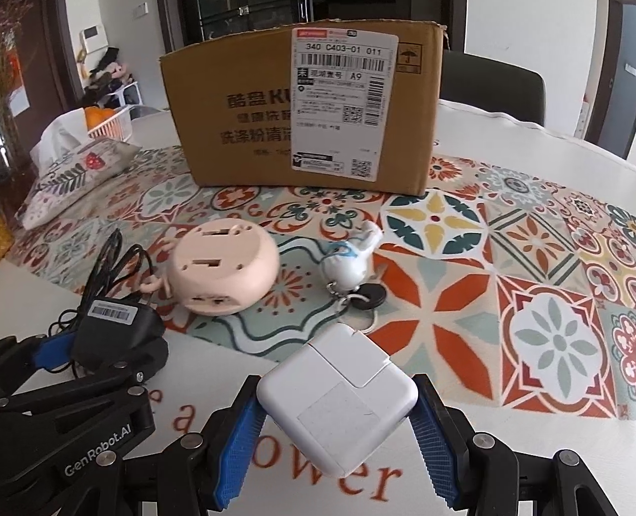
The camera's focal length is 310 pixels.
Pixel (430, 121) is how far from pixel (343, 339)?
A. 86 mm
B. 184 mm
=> B.
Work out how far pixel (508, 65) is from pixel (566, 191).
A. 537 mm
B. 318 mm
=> A.
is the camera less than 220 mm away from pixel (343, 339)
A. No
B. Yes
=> B.
